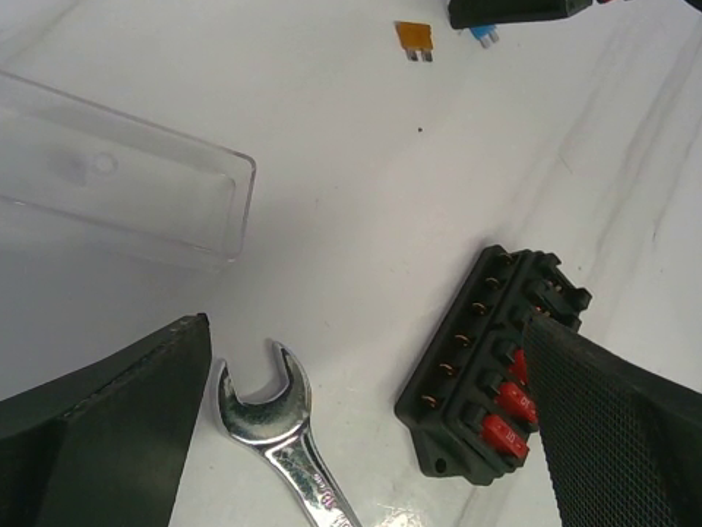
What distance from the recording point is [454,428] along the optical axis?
21.0 cm

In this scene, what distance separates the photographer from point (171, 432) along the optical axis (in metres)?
0.12

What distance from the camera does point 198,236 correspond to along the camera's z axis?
20.2cm

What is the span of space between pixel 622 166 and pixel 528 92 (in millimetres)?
83

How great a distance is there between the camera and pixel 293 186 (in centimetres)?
22.6

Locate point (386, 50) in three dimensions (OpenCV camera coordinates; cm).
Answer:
(1.7, -10.0, 26.6)

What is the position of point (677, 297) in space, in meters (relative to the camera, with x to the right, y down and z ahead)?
(0.201, 0.021, 0.346)

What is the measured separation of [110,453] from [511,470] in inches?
6.45

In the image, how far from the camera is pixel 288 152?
0.23 meters

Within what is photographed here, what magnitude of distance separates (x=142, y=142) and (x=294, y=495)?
0.433 feet

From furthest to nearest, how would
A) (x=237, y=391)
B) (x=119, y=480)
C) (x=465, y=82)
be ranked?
(x=465, y=82) > (x=237, y=391) > (x=119, y=480)

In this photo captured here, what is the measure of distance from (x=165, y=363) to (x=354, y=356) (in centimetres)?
11.3

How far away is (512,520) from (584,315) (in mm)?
111

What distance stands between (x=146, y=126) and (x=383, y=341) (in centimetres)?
12.0

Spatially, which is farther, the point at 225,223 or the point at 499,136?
the point at 499,136

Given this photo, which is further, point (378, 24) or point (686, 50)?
point (686, 50)

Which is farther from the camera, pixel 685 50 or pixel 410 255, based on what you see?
pixel 685 50

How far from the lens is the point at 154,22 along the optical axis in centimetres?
21.1

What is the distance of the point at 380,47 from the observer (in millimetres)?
265

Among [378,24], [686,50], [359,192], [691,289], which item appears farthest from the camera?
[686,50]

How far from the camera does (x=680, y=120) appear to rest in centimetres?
39.7

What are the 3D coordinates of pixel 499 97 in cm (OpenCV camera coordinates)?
(7.9, -8.8, 30.1)

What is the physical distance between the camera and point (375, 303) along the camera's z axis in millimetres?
233
